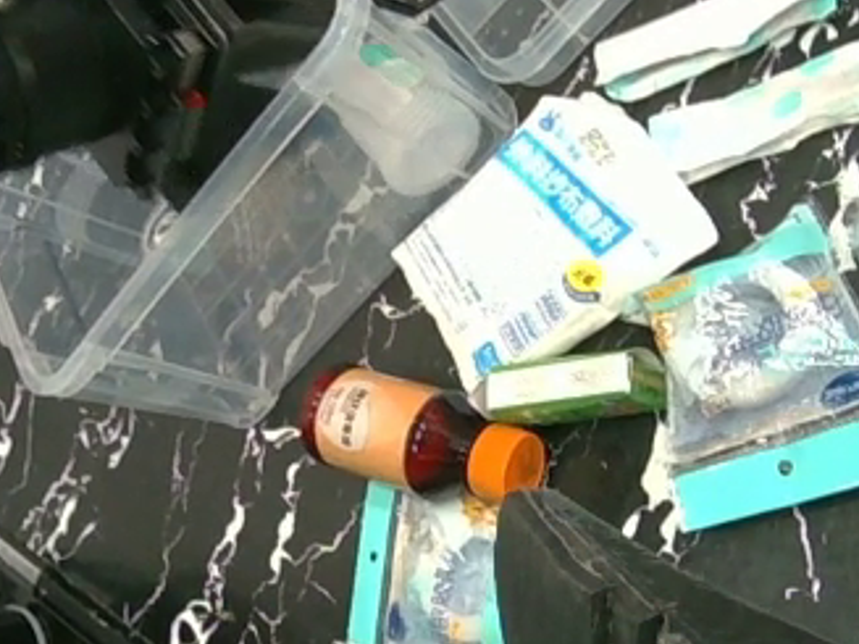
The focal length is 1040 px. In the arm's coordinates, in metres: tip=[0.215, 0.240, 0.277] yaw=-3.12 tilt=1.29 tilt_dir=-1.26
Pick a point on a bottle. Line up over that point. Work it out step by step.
Bottle: at (411, 435)
Where the gripper would land: (812, 608)
Error right in the image ≈ -0.123 m
Error up in the image ≈ 0.070 m
Image right, in the arm's axes = (cos(yaw), sin(yaw)) = (cos(-3.12), sin(-3.12)) = (-1.000, -0.022)
Image up, in the arm's axes = (-sin(yaw), cos(yaw)) = (0.022, -1.000)
Move = error right × image right + error up × image up = -0.123 × (-1.000, -0.022) + 0.070 × (0.022, -1.000) = (0.125, -0.067) m
Goal = tip + move = (0.215, 0.240) + (0.125, -0.067) = (0.340, 0.173) m
Length of the move = √(0.125² + (-0.067)²) = 0.142 m
Lined up to begin with (within 0.02 m)? 0.142 ≥ 0.02, so no
